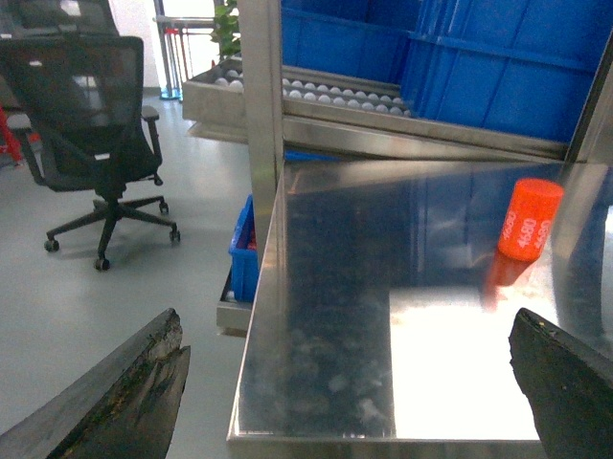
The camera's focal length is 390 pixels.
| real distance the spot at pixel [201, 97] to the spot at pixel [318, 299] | 0.52 m |
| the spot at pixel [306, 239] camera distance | 0.47 m |
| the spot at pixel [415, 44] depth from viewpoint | 0.94 m |
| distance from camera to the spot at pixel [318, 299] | 0.37 m |
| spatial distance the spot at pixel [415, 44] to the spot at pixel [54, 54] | 1.28 m |
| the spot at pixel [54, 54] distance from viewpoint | 1.39 m |
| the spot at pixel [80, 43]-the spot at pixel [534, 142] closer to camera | The spot at pixel [534, 142] |
